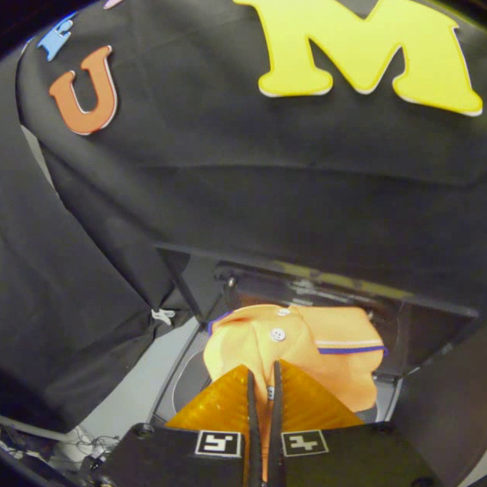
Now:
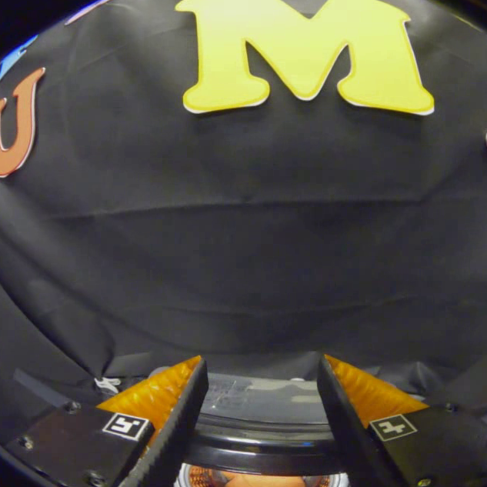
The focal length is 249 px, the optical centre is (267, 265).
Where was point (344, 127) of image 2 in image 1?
[398, 118]
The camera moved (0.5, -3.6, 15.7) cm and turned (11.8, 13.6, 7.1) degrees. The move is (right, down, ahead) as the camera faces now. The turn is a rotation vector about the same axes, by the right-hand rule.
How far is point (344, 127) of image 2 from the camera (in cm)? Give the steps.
Same point in image 1: (398, 118)
Lens distortion: too large to triangulate
Depth ~ 23.9 cm
